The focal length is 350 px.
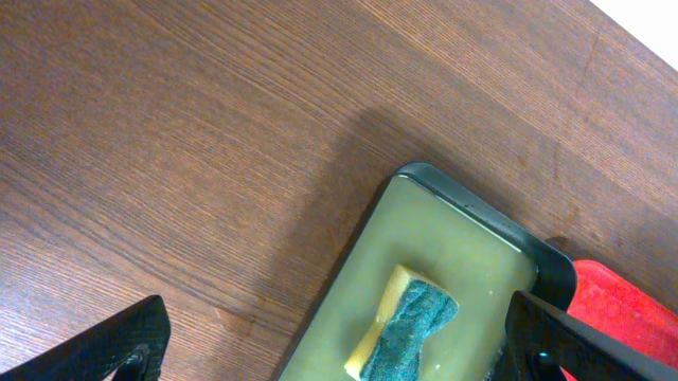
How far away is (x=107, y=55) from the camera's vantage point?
0.245m

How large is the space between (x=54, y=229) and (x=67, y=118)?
0.078m

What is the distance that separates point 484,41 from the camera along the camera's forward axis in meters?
0.316

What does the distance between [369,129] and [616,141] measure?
0.266m

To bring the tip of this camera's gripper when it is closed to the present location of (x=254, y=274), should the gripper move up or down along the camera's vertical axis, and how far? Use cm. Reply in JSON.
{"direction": "down", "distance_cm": 3.1}

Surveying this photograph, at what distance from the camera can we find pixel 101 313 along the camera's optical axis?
241 mm

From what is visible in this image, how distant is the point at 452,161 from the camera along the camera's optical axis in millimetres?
307

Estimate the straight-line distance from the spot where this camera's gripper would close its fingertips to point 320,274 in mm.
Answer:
185

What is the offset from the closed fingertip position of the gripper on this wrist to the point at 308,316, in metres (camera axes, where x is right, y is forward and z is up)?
(-0.023, 0.179, -0.067)

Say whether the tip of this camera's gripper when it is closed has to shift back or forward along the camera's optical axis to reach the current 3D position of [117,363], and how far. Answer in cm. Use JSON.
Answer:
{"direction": "back", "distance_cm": 2.1}

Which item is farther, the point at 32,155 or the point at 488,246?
the point at 488,246

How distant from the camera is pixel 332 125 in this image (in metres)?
0.282

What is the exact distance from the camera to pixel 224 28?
26.4 cm

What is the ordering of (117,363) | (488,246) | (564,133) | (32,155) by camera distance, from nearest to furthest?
(117,363)
(32,155)
(488,246)
(564,133)

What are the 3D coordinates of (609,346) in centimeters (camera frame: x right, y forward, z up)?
(5.1, 6.4, -2.9)

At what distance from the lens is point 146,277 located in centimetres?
24.8

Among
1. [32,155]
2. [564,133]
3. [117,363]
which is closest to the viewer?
[117,363]

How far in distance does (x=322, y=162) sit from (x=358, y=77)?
0.078 meters

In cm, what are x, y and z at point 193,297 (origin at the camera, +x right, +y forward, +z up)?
(-10.9, 25.5, -8.0)

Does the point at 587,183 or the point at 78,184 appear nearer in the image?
the point at 78,184

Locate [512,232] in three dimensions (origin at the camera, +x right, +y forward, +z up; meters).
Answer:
(0.149, 0.295, -0.035)

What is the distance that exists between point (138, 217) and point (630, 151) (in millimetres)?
465

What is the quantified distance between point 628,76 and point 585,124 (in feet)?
0.254

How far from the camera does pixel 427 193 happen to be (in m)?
0.294

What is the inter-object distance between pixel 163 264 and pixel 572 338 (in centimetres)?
25.4

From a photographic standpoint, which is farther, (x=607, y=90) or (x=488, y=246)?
(x=607, y=90)

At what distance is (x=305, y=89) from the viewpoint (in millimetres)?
277
